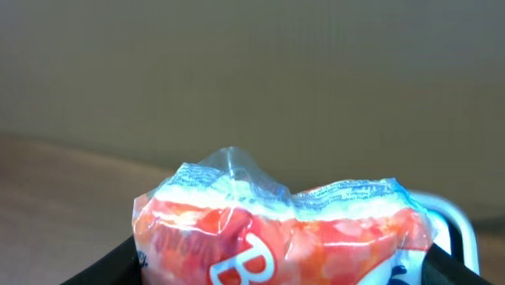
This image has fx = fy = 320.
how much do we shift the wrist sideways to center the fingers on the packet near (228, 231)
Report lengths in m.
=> left: 0.011 m
